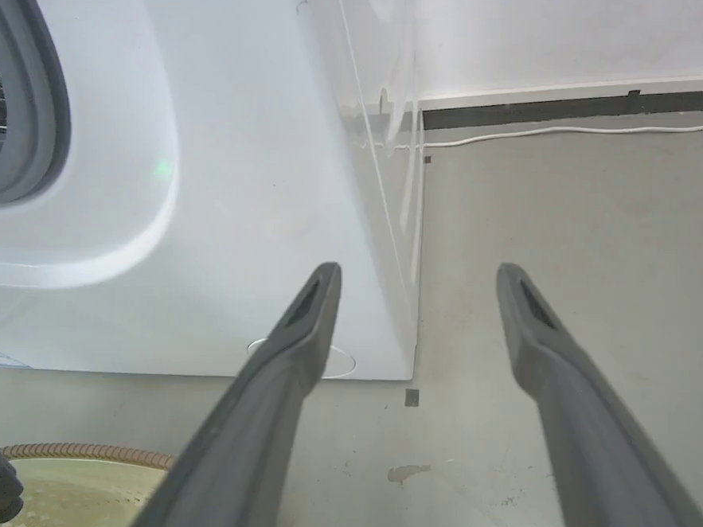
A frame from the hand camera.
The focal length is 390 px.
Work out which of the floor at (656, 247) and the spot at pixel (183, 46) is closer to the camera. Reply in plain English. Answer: The floor at (656, 247) and the spot at pixel (183, 46) differ in depth, and the closer of them is the spot at pixel (183, 46).
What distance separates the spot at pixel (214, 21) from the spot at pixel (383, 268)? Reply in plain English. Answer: A string stretched from the spot at pixel (214, 21) to the spot at pixel (383, 268) would measure 18.0 cm.
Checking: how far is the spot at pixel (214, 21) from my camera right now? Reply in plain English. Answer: From the viewpoint of this photo, the spot at pixel (214, 21) is 15.9 cm away.
